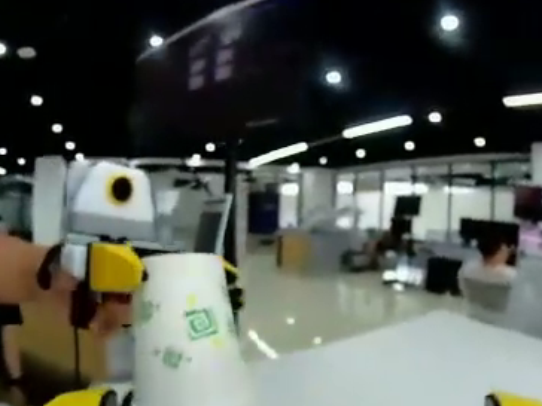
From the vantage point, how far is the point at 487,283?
1540 mm

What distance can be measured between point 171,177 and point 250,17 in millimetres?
5926

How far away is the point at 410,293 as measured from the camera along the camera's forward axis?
14.211 ft

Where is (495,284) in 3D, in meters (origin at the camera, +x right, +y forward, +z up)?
(1.355, 1.515, -0.445)

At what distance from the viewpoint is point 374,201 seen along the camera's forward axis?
227.78 inches

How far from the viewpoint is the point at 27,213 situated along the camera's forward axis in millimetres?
4699

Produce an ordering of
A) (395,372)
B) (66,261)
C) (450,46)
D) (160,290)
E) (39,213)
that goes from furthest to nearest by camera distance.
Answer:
(39,213) → (450,46) → (395,372) → (66,261) → (160,290)

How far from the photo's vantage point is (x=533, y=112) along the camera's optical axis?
10.632ft

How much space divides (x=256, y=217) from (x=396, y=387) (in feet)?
18.683

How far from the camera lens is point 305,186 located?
19.865ft

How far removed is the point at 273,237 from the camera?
6.117 metres

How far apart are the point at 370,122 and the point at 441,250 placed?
231.9cm

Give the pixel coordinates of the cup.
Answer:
(180, 338)

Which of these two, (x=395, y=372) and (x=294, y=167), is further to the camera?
(x=294, y=167)

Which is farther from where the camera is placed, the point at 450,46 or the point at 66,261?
the point at 450,46

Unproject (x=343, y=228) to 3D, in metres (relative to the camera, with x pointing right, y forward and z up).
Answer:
(1.355, 5.822, -0.462)

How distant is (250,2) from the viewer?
0.629 meters

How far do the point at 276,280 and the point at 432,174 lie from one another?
11.634 ft
